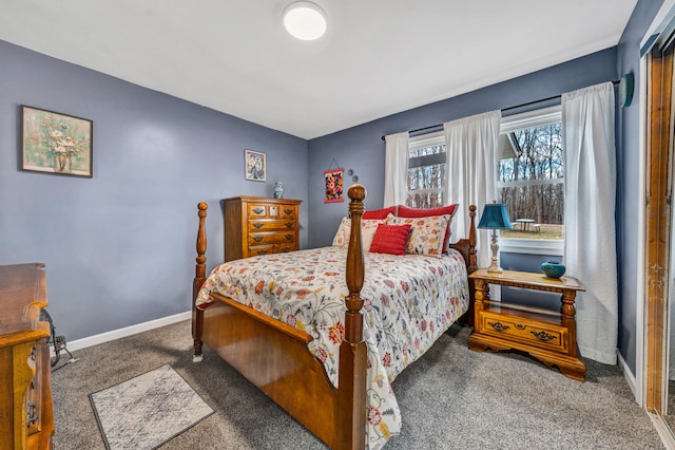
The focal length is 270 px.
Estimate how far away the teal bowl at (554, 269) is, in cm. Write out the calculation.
Edge pixels: (541, 269), (565, 269)
Real size: about 18.5 cm
Size in pixels = 565 - 541 = 24 px
Depth = focal length * real size / size in pixels = 270 * 18.5 / 24 = 208.1 cm
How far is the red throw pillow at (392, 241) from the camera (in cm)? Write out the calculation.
Edge pixels: (372, 239), (408, 239)
Real size: about 34.6 cm
Size in pixels = 408 - 372 = 36 px
Depth = focal length * real size / size in pixels = 270 * 34.6 / 36 = 259.5 cm
